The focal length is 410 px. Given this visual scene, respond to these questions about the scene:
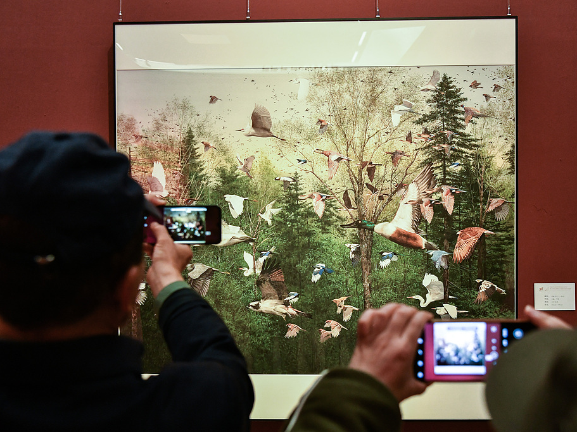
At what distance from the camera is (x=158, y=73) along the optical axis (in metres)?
1.45

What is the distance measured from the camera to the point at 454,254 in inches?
55.3

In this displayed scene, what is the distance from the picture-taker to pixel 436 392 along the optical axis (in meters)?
1.42

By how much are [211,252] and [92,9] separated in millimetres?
990

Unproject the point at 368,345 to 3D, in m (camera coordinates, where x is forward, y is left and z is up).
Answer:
(0.51, -0.10, -0.16)

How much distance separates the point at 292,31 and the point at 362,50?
25cm

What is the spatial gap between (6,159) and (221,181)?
3.34ft

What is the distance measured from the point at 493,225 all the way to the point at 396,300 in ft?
1.38

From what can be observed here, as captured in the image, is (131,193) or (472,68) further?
(472,68)

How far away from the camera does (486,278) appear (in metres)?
1.41

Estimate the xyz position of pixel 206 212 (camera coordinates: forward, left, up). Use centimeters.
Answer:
(86, 17, 1)

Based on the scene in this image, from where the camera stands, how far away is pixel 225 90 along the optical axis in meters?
1.45

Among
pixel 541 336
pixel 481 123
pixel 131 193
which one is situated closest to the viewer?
pixel 541 336

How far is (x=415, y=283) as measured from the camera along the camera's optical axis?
1.42 m

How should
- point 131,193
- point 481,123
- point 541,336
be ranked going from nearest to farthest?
point 541,336 < point 131,193 < point 481,123

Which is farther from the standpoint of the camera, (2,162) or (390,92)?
(390,92)

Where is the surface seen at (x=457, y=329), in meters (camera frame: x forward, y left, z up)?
(0.63, -0.26, -0.17)

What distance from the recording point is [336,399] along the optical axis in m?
0.41

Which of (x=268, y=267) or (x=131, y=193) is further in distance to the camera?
(x=268, y=267)

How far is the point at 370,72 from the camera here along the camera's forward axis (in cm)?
142

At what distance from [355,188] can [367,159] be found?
11cm

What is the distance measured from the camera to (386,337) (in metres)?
0.51

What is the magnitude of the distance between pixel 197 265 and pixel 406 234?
73cm
